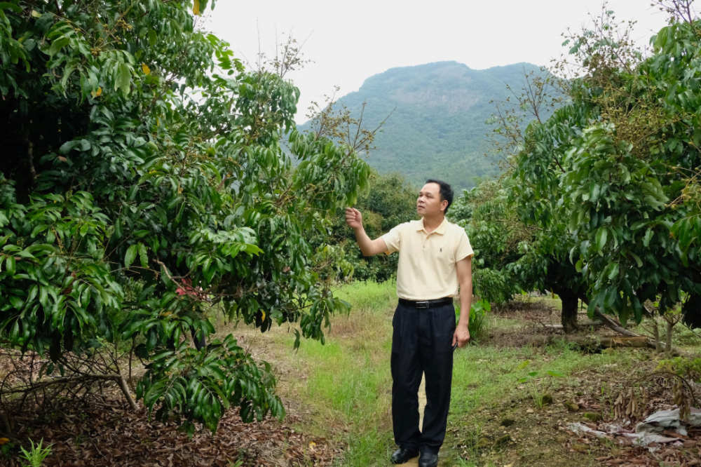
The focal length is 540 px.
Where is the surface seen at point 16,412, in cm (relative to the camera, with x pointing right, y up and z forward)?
(-273, -146, 439)

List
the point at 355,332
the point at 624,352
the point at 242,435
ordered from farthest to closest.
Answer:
the point at 355,332
the point at 624,352
the point at 242,435

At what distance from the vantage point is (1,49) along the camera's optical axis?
2410 mm

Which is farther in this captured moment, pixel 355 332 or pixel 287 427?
pixel 355 332

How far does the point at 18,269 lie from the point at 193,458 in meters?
2.25

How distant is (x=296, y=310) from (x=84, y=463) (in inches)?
71.7

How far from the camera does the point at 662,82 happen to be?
353 centimetres

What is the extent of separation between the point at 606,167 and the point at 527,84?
136 inches

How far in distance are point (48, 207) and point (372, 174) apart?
79.8 inches

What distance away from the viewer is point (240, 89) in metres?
4.91

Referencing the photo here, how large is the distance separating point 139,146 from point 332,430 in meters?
3.26

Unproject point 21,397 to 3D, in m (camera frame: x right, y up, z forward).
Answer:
(-2.87, -1.43, 4.69)

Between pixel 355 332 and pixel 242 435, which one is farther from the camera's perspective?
pixel 355 332

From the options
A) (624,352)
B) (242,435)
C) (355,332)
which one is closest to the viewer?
(242,435)

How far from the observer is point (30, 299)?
89.2 inches

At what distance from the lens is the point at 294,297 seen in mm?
3865

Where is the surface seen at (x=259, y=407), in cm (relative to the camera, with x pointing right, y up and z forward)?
(-57, -108, 336)

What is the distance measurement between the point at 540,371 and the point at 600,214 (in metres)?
3.68

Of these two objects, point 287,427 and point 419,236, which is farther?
point 287,427

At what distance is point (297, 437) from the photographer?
4742 millimetres

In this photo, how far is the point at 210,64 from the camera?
16.1 feet

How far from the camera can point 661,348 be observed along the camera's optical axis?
683cm

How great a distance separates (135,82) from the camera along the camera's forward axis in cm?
324
